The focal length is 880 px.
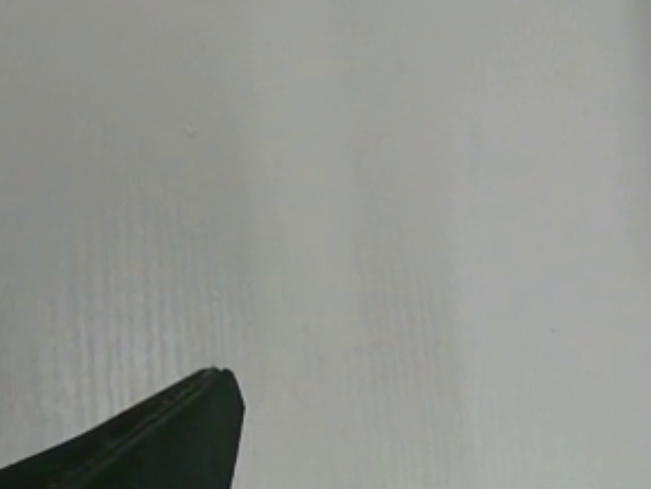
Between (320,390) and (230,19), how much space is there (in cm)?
11.6

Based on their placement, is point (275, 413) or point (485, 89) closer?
point (275, 413)

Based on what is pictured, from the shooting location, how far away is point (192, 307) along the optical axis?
0.258m

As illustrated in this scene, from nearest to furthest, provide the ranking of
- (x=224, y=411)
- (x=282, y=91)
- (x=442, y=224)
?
1. (x=224, y=411)
2. (x=282, y=91)
3. (x=442, y=224)

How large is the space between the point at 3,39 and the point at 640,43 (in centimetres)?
28.1

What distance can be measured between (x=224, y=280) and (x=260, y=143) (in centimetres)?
4.4

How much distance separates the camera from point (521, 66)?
1.140 feet

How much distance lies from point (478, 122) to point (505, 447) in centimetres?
12.3

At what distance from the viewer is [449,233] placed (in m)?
0.317

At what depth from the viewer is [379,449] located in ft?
0.955

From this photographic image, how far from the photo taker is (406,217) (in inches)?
12.06

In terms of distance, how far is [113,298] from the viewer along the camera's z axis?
245 mm

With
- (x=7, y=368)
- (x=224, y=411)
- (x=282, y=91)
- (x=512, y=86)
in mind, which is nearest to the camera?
(x=224, y=411)

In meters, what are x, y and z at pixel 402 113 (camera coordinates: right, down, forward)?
(0.027, -0.045, 0.309)

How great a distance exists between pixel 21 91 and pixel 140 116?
0.101 feet

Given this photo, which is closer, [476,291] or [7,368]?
[7,368]

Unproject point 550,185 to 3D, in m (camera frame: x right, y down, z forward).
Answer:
(0.092, -0.024, 0.352)

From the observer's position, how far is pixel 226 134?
0.269 meters

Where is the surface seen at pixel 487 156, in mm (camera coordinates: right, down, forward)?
(62, -33, 332)

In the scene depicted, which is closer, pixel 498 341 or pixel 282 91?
pixel 282 91

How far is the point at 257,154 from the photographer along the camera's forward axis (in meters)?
0.274

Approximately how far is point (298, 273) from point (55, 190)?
7.5cm

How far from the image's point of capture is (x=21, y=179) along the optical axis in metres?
0.235
